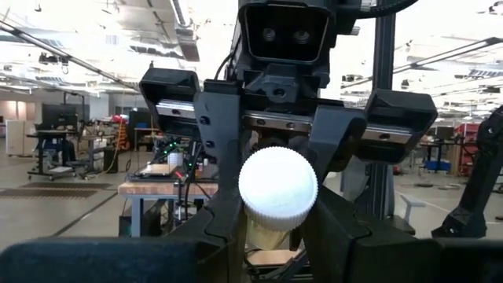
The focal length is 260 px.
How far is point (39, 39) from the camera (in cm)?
455.6
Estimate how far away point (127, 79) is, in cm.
537.3
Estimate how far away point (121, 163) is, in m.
5.313
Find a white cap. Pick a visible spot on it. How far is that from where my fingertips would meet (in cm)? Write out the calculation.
Where the fingertips would meet: pixel (276, 188), depth ~ 11.0 cm
White cap: pixel (278, 181), depth ~ 8.3 cm
Forward = object depth - fingertip depth = 8.3 - 11.0 = -2.7 cm
Right of the fingertips ~ -0.2 cm
Down from the fingertips ~ -0.7 cm
Straight-line distance = sqrt(forward**2 + right**2 + down**2) = sqrt((-2.7)**2 + (-0.2)**2 + (-0.7)**2) = 2.8 cm
